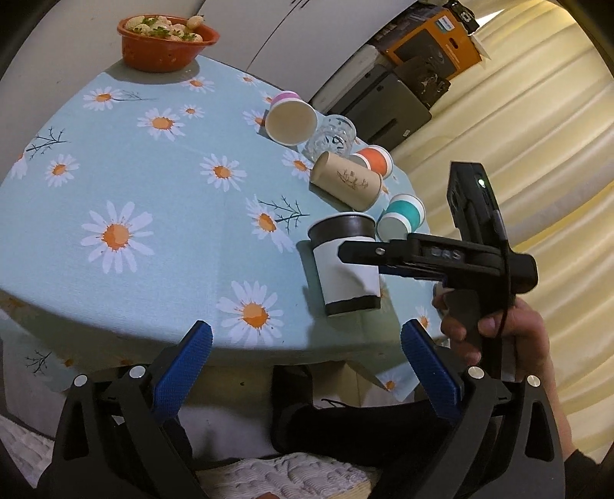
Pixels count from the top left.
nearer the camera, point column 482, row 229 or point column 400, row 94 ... Point column 482, row 229
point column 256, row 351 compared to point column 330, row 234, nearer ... Point column 256, row 351
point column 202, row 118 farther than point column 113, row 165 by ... 10 cm
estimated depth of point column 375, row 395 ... 79 cm
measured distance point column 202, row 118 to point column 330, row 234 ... 23 cm
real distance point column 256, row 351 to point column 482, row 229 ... 21 cm
